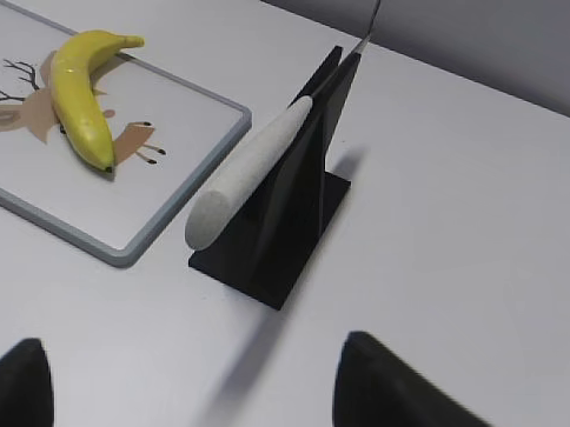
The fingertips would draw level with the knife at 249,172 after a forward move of 181 mm.
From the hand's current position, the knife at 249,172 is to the right.
